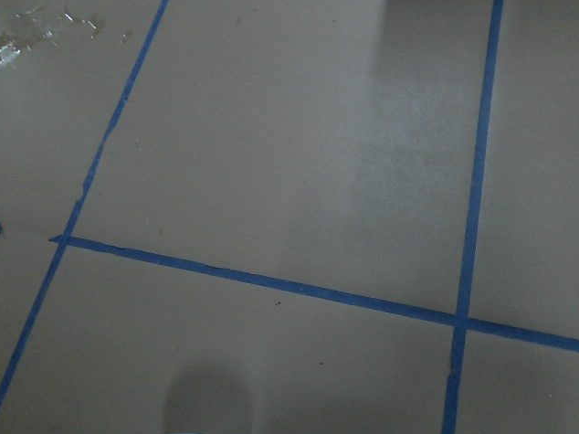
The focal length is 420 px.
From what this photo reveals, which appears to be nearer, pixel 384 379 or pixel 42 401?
pixel 384 379

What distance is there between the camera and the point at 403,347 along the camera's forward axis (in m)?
0.361

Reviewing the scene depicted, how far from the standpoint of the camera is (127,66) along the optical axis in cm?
51.3

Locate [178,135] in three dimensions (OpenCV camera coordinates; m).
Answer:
(-0.123, -0.090, 0.468)

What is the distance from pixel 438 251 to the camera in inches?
15.09

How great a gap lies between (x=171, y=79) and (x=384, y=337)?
14.52 inches

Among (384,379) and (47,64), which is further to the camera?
(47,64)

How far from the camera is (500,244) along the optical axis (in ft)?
1.237

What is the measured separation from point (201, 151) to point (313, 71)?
15.3 cm

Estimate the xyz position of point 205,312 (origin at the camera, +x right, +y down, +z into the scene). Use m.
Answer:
(-0.079, 0.090, 0.396)

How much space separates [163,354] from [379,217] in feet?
0.779

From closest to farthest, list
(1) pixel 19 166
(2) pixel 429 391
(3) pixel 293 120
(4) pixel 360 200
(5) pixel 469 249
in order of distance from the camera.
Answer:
(2) pixel 429 391 → (5) pixel 469 249 → (4) pixel 360 200 → (3) pixel 293 120 → (1) pixel 19 166

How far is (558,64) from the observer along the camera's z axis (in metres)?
0.427

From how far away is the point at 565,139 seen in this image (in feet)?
1.313

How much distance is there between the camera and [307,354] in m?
0.371

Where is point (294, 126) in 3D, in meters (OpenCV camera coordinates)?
(0.005, -0.096, 0.450)

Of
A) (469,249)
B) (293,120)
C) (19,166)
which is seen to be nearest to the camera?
(469,249)

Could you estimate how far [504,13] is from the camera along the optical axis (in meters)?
0.456

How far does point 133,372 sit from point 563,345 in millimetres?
370

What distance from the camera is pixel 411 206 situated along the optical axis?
1.316 ft

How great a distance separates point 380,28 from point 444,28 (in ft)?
0.226

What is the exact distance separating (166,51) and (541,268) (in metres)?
0.465

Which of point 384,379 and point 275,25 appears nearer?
point 384,379
